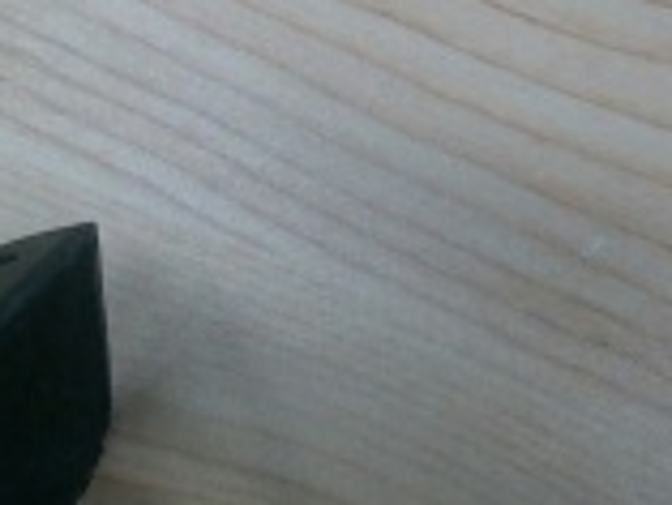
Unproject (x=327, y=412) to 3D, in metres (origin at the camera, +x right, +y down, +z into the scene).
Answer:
(-0.001, 0.018, 0.105)

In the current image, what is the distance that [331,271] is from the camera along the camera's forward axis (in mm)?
112

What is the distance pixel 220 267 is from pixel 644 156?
0.180ft

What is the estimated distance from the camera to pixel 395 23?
0.127m

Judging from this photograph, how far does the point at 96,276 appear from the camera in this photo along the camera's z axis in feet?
0.303

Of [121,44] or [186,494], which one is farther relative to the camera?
[121,44]

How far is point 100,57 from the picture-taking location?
128 millimetres

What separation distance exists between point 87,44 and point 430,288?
5.9cm

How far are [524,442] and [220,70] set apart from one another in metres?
0.063

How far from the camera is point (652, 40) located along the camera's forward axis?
0.406 ft

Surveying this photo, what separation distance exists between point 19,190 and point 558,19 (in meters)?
0.075

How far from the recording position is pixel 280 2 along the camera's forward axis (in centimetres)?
13.0

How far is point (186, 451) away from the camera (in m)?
0.104

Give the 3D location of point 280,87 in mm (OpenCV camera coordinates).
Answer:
(-7, -22, 124)

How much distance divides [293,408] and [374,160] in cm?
3.3

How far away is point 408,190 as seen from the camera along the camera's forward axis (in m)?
0.116

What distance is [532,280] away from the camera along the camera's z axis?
0.361 feet

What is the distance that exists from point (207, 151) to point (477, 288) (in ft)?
0.127

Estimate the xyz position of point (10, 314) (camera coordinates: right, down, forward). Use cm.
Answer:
(-2.6, 0.5, 7.6)

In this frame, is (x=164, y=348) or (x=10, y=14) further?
(x=10, y=14)
